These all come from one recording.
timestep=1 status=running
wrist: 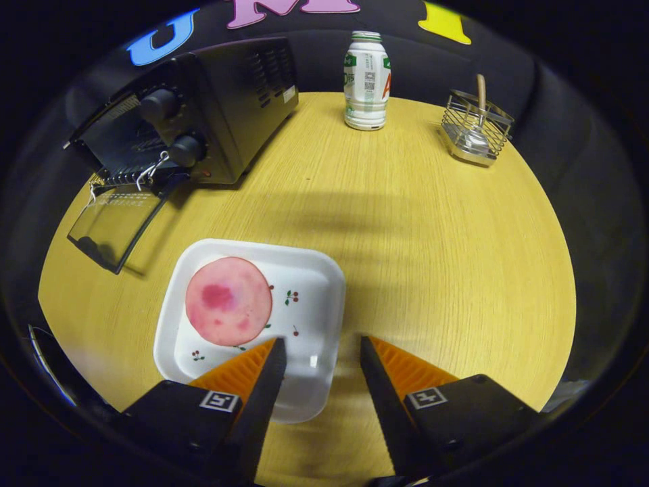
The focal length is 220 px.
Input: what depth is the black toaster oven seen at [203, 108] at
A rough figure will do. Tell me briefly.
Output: Looks like 5 inches.
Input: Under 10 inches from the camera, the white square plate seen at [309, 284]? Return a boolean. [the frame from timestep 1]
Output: True
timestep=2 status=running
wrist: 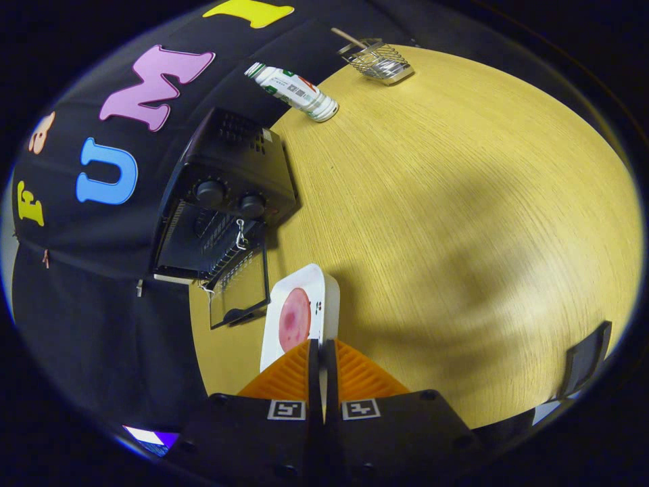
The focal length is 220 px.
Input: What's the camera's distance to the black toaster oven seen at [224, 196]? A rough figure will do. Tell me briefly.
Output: About 11 inches from the camera.
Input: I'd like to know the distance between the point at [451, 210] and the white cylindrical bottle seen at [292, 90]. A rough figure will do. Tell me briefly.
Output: It's about 13 inches.
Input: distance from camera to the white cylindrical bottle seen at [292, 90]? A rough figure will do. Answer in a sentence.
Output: The white cylindrical bottle seen at [292, 90] sits about 11 inches away.
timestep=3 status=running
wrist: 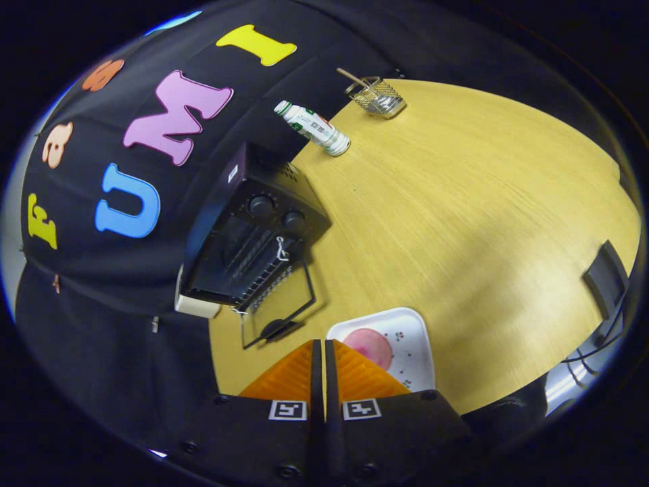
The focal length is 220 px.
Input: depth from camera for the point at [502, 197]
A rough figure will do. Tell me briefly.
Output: The camera is 8 inches from the point at [502, 197].
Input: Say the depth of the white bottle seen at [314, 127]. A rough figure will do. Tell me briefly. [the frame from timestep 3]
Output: 16 inches or so.
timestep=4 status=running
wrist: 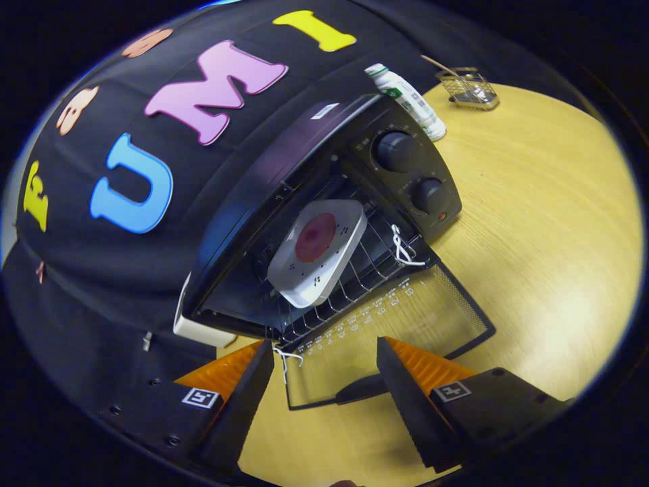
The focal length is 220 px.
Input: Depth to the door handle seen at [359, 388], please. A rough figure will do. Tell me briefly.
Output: Roughly 7 inches.
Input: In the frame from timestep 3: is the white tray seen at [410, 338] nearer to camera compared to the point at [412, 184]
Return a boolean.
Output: True
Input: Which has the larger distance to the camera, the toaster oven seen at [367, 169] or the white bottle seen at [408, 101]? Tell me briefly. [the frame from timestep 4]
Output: I'd go with the white bottle.
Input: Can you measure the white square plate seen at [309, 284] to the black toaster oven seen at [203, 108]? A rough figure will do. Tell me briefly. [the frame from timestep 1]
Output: Straight line: 8 inches.
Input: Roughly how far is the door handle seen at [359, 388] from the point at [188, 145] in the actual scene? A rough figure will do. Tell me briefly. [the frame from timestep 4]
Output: roughly 29 inches
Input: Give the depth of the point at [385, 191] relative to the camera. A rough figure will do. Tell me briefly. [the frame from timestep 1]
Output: 9 inches or so.
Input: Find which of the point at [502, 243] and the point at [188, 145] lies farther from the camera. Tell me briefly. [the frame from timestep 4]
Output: The point at [188, 145] is further away.
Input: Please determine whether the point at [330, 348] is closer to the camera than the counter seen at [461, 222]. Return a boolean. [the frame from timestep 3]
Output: True
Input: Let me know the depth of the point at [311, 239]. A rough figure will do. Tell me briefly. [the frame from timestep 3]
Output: Roughly 16 inches.
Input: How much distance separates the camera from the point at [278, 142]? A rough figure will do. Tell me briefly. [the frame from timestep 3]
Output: Roughly 28 inches.
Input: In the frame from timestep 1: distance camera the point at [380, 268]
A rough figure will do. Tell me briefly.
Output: Roughly 7 inches.
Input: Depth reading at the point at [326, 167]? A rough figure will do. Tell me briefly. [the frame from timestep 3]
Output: The depth is 20 inches.
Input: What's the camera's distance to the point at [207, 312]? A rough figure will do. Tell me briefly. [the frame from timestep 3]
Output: I'd say 27 inches.
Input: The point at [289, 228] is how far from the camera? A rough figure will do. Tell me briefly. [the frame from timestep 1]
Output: Estimated at 8 inches.
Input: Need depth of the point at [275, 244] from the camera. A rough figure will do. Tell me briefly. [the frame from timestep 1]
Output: That's 8 inches.
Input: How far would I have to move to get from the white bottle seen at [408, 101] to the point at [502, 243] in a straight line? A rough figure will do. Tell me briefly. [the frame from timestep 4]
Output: Around 11 inches, point to point.
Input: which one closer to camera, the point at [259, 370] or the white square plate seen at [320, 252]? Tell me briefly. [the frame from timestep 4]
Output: The point at [259, 370] is in front.
